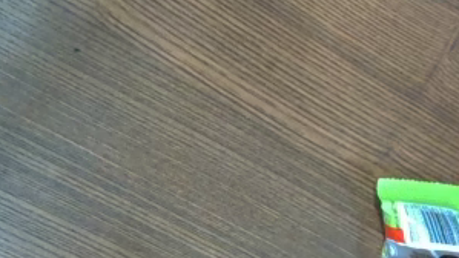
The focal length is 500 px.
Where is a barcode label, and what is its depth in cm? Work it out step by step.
Pixel: (433, 224)
Opposite edges: (435, 248), (439, 207)
Span in pixels = sqrt((439 - 435)^2 + (248 - 207)^2) = 41 px
True span ≈ 2.1 cm
Distance from the camera = focal length * true span / span in pixels = 500 * 2.1 / 41 = 25.6 cm
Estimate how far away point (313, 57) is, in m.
0.253
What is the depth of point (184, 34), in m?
0.246
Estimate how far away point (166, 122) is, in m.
0.245
